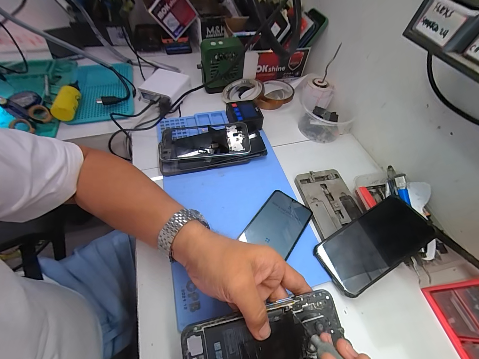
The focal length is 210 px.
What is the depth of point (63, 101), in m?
0.426
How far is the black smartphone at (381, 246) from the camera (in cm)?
30.0
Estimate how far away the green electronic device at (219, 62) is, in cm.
48.9
